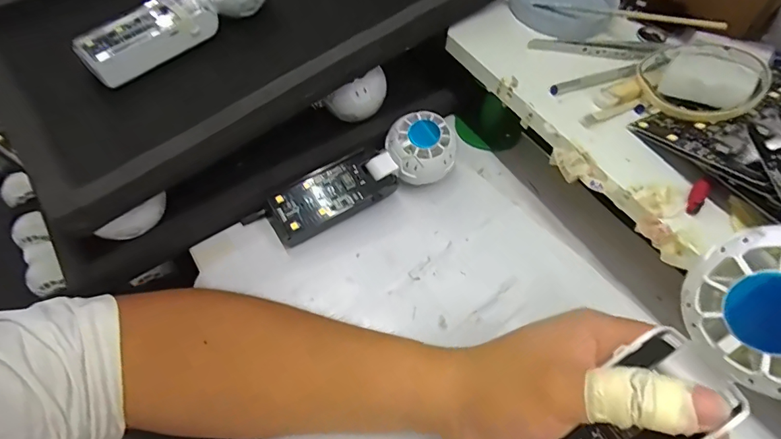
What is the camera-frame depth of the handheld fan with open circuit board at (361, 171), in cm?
38.7
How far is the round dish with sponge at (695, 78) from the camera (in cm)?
34.8
